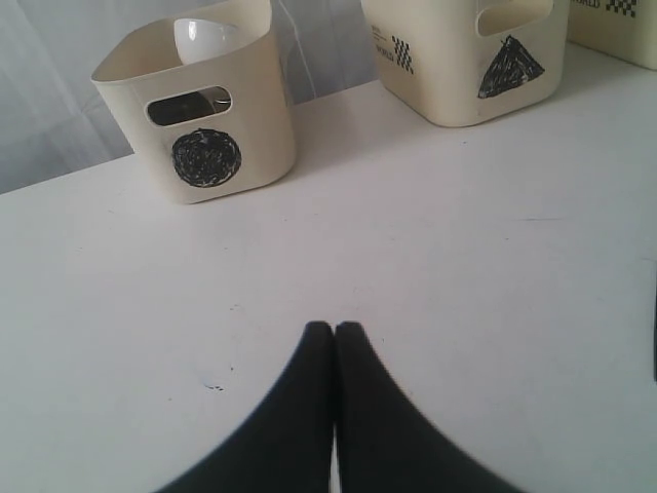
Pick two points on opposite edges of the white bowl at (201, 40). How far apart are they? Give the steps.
Real size ≈ 7.0 cm
Edges: (175, 43), (238, 28)
Size in the image = sqrt((238 - 175)^2 + (43 - 28)^2) = 65 px
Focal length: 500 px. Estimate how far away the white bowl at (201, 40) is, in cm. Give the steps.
Depth = focal length * real size / size in the image = 500 * 7.0 / 65 = 53.8 cm
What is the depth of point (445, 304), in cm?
33.0
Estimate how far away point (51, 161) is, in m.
0.74
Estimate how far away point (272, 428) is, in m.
0.07
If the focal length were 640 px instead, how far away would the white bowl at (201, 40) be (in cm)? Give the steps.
Depth = focal length * real size / size in the image = 640 * 7.0 / 65 = 68.9 cm
